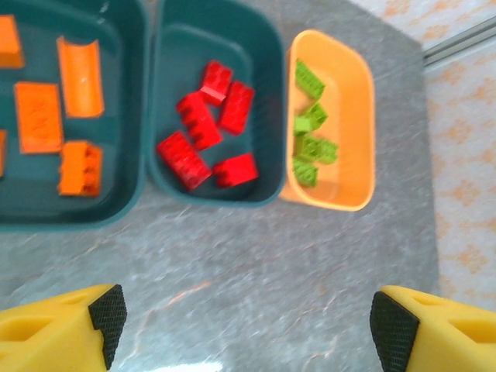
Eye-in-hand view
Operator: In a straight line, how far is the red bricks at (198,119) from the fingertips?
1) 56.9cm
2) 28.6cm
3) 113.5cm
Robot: 2)
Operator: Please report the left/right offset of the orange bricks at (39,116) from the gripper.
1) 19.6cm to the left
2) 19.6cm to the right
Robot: 1)
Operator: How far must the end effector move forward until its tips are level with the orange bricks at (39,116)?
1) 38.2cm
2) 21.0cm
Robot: 2)
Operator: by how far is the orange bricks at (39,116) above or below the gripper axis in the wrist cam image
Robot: 0.8cm up
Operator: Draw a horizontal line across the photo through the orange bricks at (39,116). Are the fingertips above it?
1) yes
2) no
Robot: 2)
